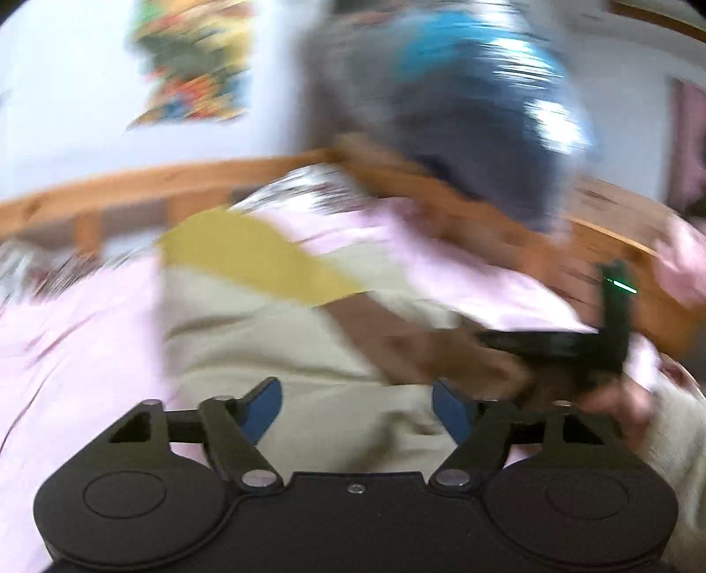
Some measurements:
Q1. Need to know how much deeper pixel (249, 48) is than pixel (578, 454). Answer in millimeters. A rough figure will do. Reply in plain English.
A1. With pixel (578, 454) set to zero depth, pixel (249, 48) sits at 462 millimeters.

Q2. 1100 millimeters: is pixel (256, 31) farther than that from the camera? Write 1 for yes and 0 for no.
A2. 0

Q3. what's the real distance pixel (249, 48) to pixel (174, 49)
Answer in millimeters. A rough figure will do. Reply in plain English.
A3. Straight-line distance, pixel (249, 48) to pixel (174, 49): 167 millimeters.

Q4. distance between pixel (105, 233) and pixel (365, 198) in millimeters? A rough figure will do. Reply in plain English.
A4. The straight-line distance between pixel (105, 233) and pixel (365, 198) is 493 millimeters.

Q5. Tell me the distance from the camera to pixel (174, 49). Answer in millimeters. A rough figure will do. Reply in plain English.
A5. Pixel (174, 49) is at a depth of 422 millimeters.

